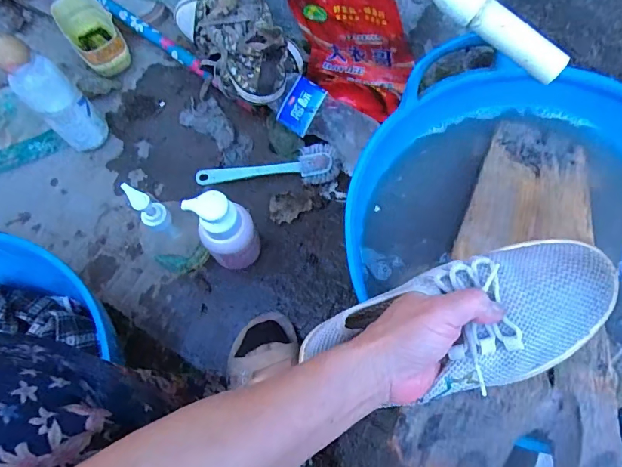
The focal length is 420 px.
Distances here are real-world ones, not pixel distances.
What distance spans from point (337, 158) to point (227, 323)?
280mm

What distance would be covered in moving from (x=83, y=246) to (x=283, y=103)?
14.23 inches

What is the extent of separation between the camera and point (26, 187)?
0.665 m

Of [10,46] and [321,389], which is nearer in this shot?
[321,389]

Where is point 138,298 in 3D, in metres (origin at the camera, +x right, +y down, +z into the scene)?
(-0.242, 0.090, 0.591)

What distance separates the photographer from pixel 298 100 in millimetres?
610

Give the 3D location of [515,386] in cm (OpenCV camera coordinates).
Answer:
(16.8, 12.5, 34.5)

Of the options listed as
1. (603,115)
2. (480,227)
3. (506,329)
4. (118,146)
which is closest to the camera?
(506,329)

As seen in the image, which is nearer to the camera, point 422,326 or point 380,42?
point 422,326

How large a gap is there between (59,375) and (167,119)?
0.529m

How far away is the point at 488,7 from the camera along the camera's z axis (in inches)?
12.64

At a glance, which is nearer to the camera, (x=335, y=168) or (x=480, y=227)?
(x=480, y=227)

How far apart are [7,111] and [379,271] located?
69.4cm

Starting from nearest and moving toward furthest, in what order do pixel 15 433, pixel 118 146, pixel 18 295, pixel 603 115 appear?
pixel 15 433 < pixel 603 115 < pixel 18 295 < pixel 118 146

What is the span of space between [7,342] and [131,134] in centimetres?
50.0

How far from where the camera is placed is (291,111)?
0.614m

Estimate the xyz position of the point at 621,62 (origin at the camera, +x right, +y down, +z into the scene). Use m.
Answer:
(0.350, -0.192, 0.475)

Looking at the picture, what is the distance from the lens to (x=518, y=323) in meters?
0.279

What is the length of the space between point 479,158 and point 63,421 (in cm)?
47.9

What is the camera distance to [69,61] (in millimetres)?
762

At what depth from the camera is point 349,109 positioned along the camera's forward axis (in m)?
0.622

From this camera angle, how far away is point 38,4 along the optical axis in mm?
798

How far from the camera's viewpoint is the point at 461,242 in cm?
42.9
